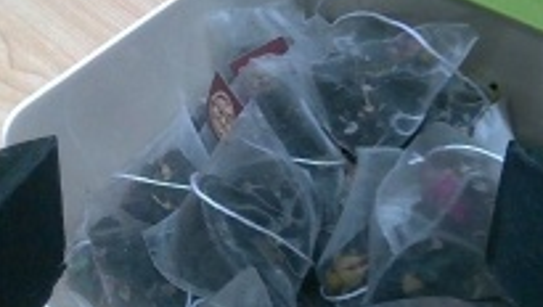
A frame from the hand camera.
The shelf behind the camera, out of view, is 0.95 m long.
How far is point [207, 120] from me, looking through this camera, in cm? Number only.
17.8
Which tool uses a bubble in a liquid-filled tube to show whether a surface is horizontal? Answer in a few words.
A spirit level
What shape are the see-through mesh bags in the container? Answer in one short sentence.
They are shaped roughly like pyramids.
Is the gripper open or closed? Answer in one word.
Open
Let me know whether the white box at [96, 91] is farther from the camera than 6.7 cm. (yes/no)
Yes
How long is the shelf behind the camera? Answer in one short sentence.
The shelf is 0.95 m long.
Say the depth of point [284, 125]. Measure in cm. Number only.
16.6
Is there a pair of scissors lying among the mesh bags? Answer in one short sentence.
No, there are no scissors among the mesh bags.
